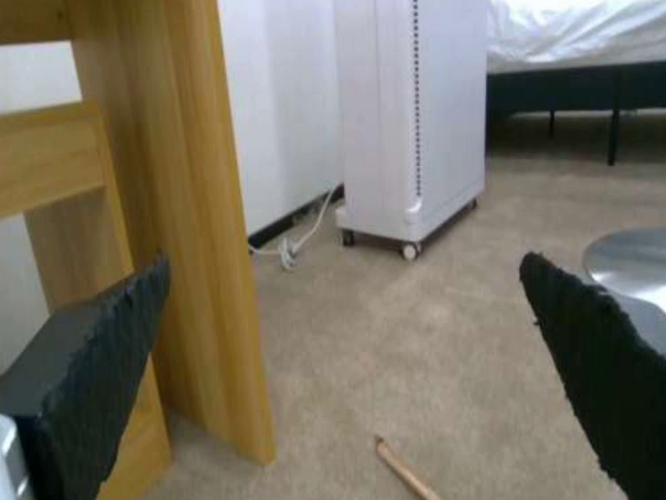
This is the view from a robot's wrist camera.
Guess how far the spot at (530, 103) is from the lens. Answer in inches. approximately 88.2 inches
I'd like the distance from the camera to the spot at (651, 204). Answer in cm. approximately 153.1 centimeters
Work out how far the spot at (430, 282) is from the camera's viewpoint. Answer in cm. approximately 122.6 centimeters
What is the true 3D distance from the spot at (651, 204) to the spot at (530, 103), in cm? approximately 83.7 centimeters
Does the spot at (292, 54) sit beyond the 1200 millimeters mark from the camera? yep
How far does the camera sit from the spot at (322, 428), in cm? approximately 79.7 centimeters
